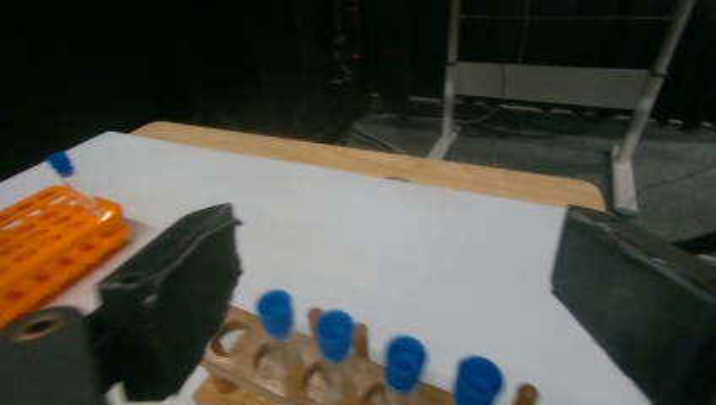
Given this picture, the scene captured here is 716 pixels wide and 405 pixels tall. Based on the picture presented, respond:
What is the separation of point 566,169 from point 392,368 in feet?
5.552

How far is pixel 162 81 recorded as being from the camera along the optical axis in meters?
1.547

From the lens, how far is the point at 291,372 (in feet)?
0.583

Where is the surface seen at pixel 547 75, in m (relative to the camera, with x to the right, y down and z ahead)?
(0.782, -0.520, 1.497)

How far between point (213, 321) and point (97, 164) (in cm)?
62.2

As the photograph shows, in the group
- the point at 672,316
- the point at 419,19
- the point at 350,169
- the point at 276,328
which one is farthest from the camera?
the point at 419,19

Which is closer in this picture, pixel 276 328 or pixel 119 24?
pixel 276 328

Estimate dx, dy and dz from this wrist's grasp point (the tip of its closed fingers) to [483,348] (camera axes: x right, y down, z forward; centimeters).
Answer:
(8.6, 10.3, 16.1)

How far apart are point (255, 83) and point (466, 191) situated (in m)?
1.457

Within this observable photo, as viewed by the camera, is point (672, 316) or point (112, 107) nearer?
point (672, 316)

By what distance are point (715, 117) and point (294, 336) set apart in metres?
2.282

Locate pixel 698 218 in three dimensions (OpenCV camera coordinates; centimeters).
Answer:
(117.6, 5.8, 125.8)

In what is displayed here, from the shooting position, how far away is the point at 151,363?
6.5 centimetres

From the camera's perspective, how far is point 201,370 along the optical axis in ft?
0.898

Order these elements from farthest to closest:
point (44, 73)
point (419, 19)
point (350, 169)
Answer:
point (419, 19)
point (44, 73)
point (350, 169)

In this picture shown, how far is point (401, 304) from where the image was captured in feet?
1.019

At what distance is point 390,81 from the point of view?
188.2cm

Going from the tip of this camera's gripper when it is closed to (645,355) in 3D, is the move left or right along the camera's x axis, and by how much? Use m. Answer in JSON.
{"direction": "right", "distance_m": 0.041}

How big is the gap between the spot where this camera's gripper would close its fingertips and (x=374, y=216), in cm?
29.8

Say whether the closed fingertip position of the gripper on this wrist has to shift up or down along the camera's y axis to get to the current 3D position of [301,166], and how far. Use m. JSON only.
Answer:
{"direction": "up", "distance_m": 0.056}

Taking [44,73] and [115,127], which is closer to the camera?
[44,73]

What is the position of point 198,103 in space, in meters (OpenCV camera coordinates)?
(-0.732, -0.452, 1.686)

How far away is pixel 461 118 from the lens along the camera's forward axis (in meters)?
2.037

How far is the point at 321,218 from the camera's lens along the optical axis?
1.358ft

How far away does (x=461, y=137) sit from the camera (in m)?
1.867

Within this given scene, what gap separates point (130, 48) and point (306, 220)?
1.401m

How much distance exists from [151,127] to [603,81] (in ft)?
5.158
